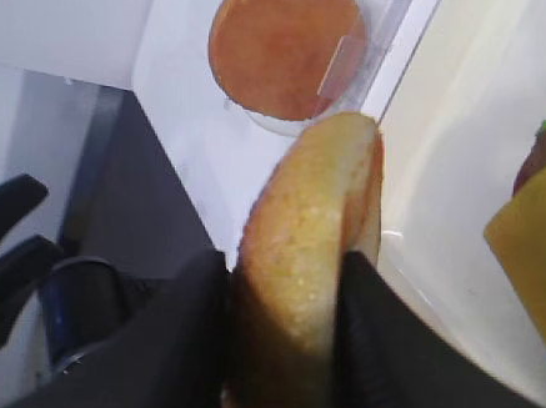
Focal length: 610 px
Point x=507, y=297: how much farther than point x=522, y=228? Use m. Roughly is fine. It's 0.06 metres deeper.
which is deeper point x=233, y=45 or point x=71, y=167 It's point x=71, y=167.
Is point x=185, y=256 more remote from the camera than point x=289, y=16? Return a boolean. True
